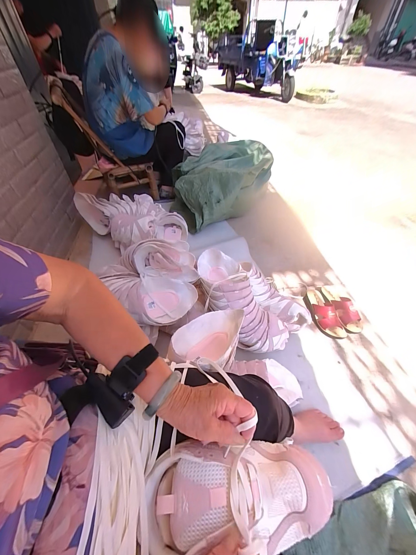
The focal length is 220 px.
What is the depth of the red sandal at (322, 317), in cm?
89.9
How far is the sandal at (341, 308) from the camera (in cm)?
92.7
